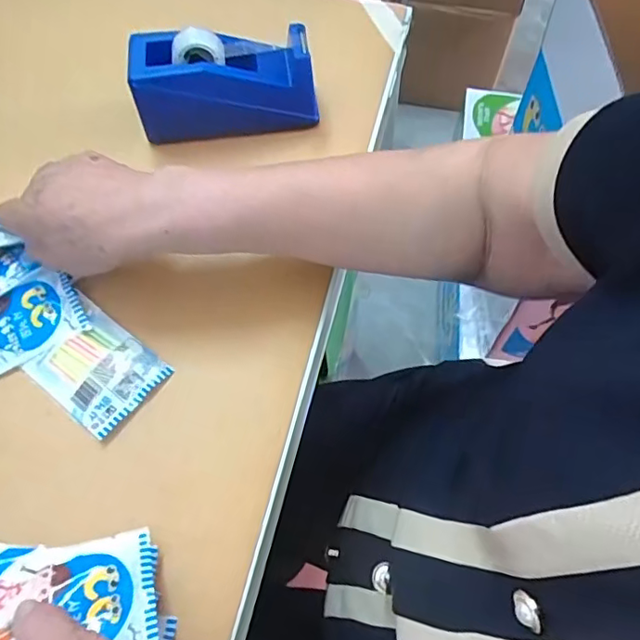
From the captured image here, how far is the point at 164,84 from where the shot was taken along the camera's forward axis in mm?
442

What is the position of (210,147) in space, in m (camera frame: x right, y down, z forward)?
(-0.097, -0.151, 0.494)

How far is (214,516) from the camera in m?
0.35

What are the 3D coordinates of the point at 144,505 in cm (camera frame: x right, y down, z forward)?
(-11.0, 11.5, 35.0)

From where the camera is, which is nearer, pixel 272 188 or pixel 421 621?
pixel 421 621

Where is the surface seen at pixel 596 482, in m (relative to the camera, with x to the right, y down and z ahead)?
(0.102, 0.060, 0.208)

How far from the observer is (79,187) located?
0.36 meters

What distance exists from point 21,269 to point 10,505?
0.552ft

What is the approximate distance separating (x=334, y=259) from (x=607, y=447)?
21.3 centimetres

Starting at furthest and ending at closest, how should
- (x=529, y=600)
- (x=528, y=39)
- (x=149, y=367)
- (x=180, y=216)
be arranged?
(x=528, y=39) > (x=149, y=367) > (x=180, y=216) > (x=529, y=600)

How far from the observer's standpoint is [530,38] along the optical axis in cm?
152.6

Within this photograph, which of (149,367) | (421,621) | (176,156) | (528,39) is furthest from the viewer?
(528,39)

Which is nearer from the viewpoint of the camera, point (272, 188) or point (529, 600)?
point (529, 600)

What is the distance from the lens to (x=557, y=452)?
22.9 cm

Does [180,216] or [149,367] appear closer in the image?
[180,216]

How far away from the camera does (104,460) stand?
0.36 m

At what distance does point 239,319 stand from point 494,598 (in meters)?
0.24

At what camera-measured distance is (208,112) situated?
0.47 m

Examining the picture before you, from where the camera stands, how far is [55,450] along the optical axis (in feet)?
1.20

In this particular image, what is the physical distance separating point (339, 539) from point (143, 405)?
185 mm

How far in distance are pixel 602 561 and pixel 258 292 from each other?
0.27m

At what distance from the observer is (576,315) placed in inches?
9.87

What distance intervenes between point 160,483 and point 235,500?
0.05 metres
